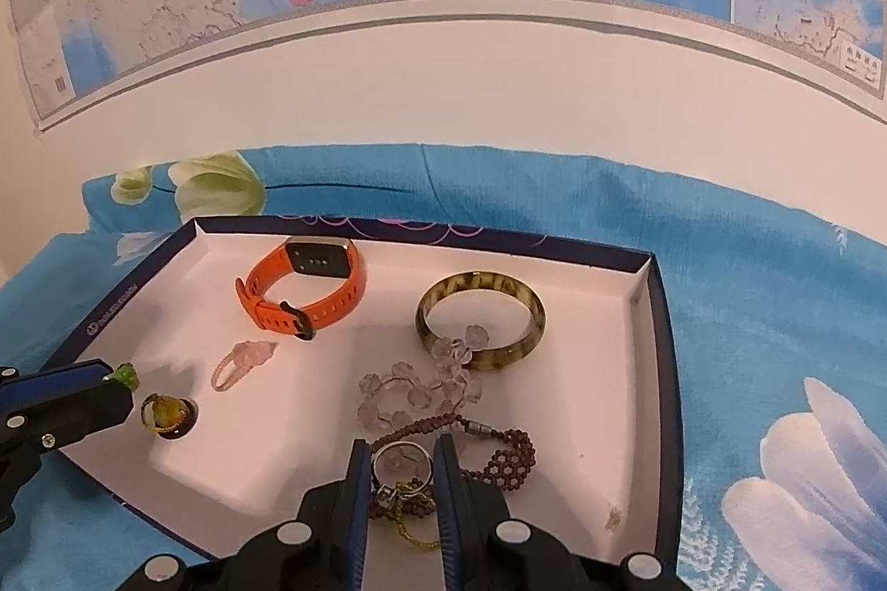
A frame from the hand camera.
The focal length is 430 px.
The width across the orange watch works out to 7 cm.
